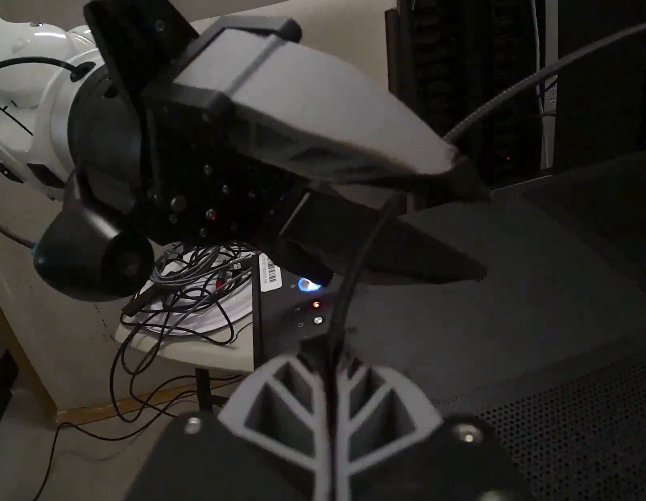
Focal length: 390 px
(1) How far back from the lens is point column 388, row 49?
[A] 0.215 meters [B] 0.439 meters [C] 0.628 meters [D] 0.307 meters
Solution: [C]
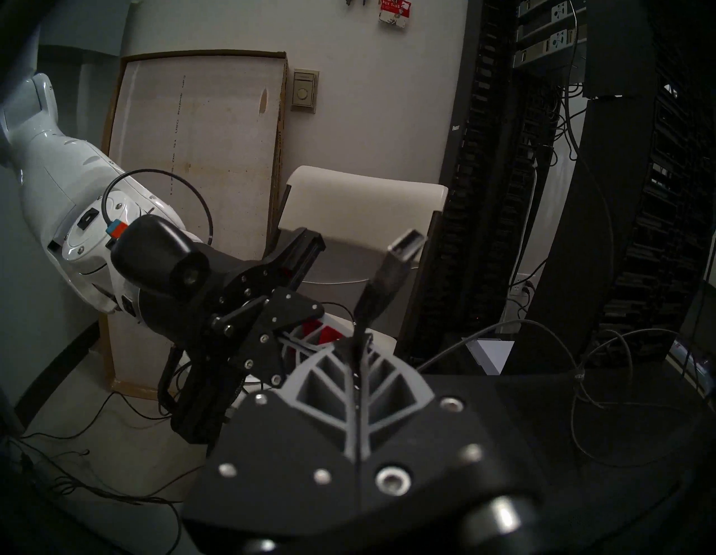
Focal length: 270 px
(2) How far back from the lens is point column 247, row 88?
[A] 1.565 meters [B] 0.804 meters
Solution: [B]
